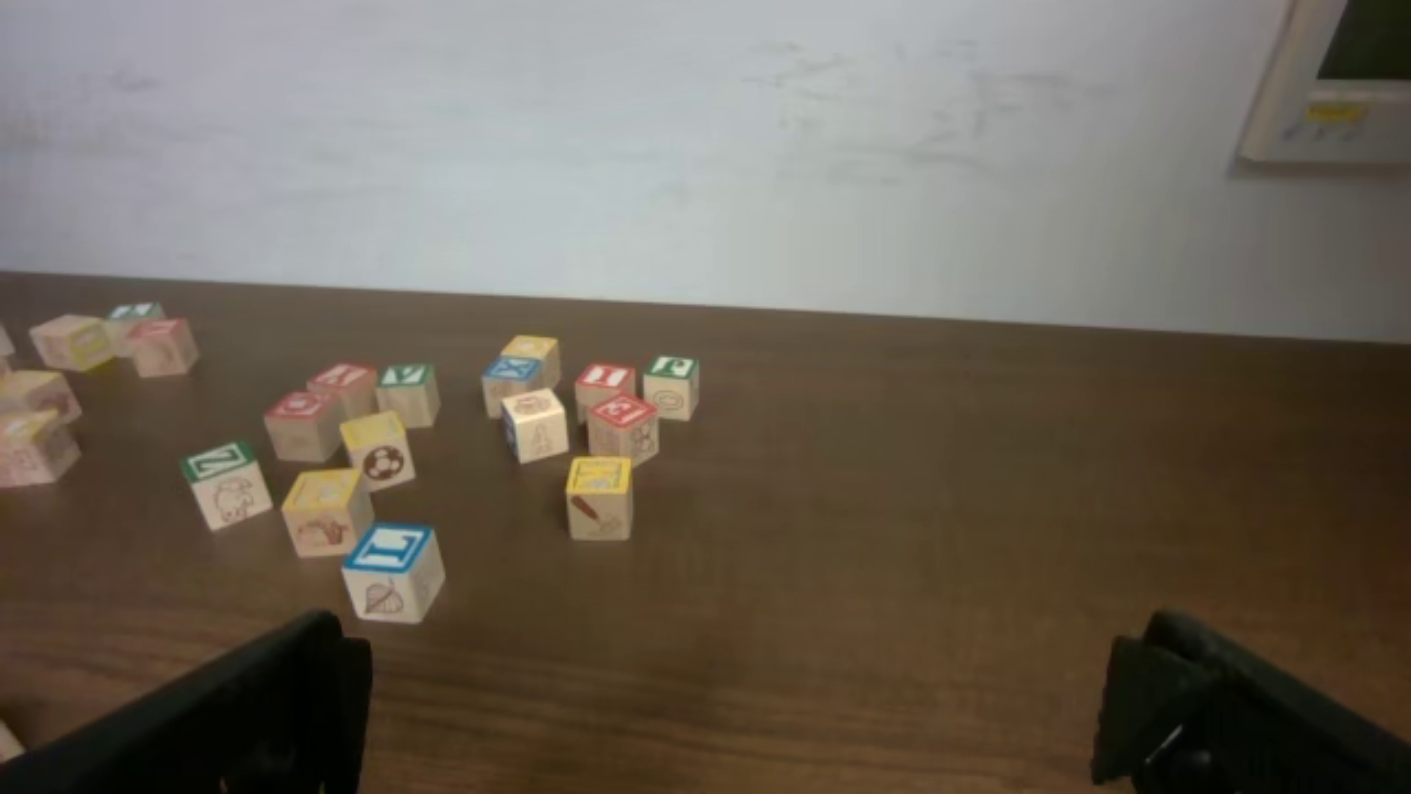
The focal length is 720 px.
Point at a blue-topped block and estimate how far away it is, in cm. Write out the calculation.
Location: (391, 567)
Opposite edges: (342, 573), (444, 573)
Size in the image = 444 − 342 = 102 px
Physical size ≈ 4.3 cm
Depth = focal length × physical size / size in the image = 720 × 4.3 / 102 = 30.4 cm
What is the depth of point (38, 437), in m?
0.395
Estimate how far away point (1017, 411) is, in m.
0.486
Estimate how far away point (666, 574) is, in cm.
34.5
